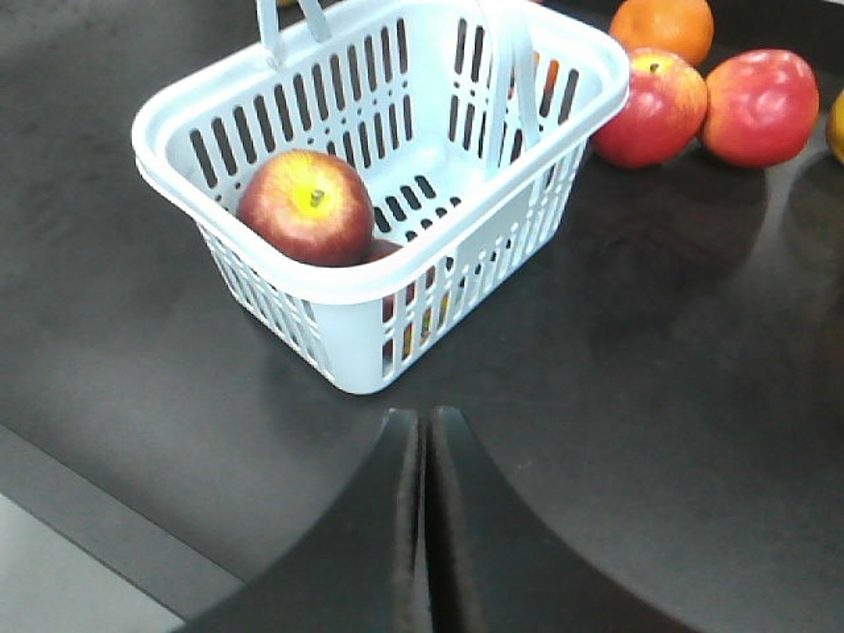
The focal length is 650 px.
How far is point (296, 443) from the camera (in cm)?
40.5
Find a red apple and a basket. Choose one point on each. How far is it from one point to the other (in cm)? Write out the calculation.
Red apple: at (661, 118), depth: about 48.5 cm
Basket: at (464, 106), depth: about 51.8 cm
Offset across the image: about 14.5 cm
Depth offset = 51.8 - 48.5 = 3.3 cm
Distance = sqrt(offset across the image^2 + depth offset^2) = sqrt(14.5^2 + 3.3^2) = 14.9 cm
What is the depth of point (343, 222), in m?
0.343
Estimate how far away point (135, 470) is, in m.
0.384
